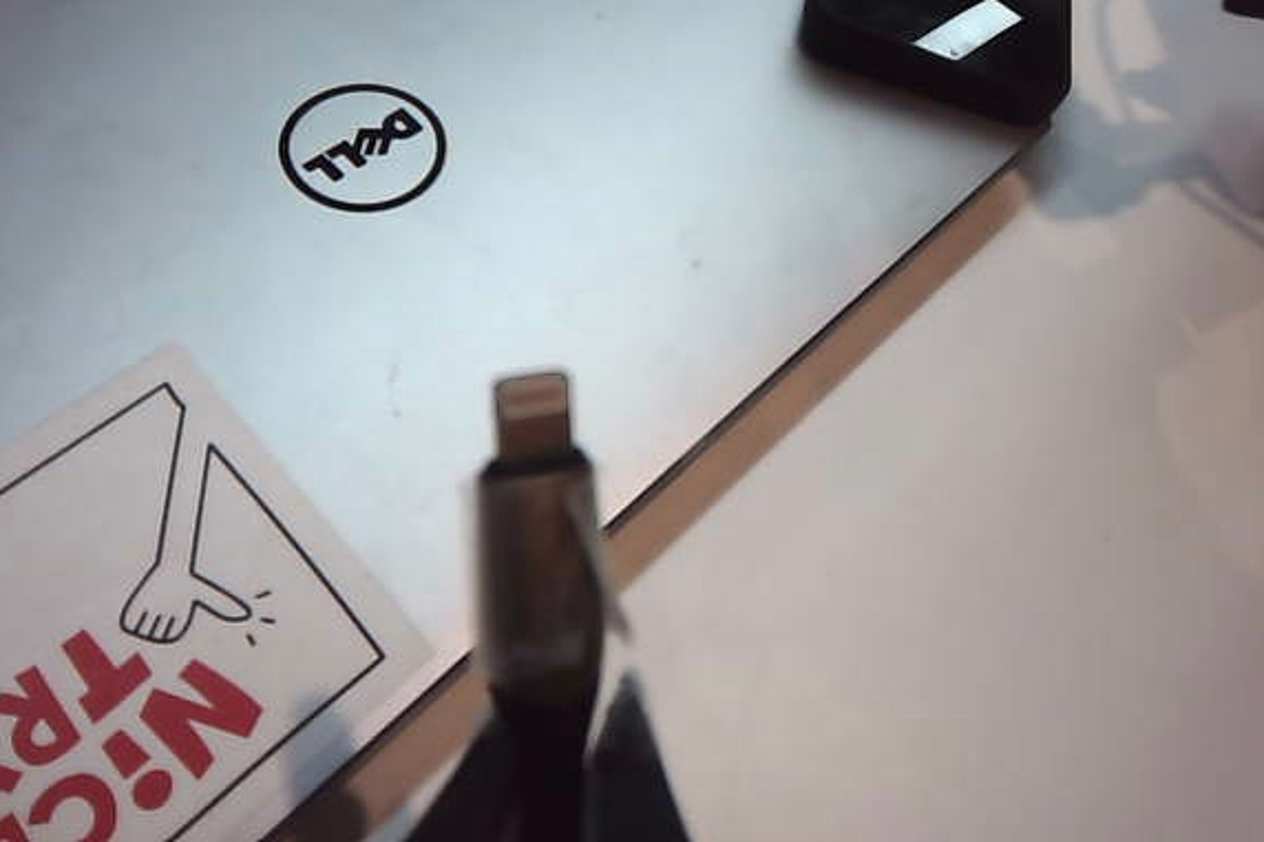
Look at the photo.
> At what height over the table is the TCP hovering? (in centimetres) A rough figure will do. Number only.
13
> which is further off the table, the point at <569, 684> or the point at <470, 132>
point at <569, 684>
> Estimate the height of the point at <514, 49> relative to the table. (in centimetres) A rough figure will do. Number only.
2
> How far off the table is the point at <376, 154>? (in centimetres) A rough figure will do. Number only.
2
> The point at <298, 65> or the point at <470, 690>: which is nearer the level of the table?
point at <470, 690>
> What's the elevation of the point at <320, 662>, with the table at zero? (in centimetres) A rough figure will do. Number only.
2
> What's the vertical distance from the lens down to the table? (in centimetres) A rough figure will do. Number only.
23
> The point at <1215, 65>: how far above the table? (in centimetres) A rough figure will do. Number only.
0
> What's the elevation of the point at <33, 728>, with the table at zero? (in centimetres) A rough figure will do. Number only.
2
